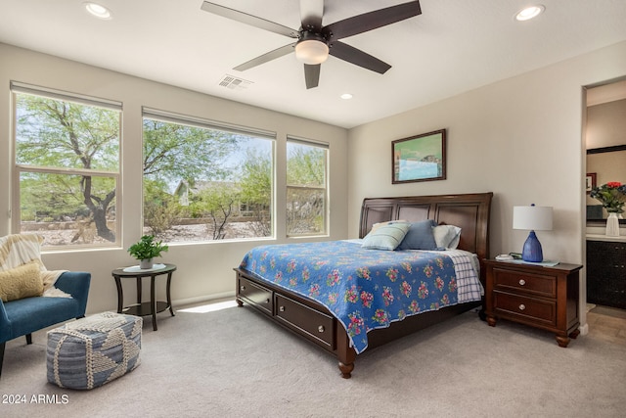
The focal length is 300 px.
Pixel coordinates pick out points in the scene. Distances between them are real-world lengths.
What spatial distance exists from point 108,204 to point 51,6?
1921mm

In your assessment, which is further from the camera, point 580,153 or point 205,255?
point 205,255

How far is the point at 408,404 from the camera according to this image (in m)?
1.85

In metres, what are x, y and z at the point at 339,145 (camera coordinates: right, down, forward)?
(0.50, -1.19, 5.55)

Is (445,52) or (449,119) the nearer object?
(445,52)

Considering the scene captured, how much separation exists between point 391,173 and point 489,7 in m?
2.74

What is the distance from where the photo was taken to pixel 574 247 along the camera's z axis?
2992mm

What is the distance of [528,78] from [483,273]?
2.24 m

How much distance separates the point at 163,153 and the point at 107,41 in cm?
134

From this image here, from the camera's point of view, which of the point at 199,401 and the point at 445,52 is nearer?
the point at 199,401

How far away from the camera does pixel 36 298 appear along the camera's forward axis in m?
2.46

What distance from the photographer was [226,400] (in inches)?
74.3

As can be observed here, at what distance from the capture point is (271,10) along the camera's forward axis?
7.70 feet

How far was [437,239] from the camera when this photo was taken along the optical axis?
139 inches

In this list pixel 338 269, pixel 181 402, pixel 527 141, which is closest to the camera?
pixel 181 402

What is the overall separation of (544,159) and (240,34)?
335 centimetres

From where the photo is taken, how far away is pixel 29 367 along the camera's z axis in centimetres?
225

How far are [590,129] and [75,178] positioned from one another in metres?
6.49

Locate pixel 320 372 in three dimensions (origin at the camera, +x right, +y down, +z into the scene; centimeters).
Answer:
(5, 122, 222)

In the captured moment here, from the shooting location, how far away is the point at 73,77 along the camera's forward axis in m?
3.17

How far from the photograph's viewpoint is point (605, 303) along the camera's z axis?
3.72 meters

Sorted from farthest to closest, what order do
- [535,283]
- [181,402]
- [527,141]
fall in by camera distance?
[527,141]
[535,283]
[181,402]

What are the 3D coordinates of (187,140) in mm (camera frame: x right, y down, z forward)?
(-1687, -919, 3994)
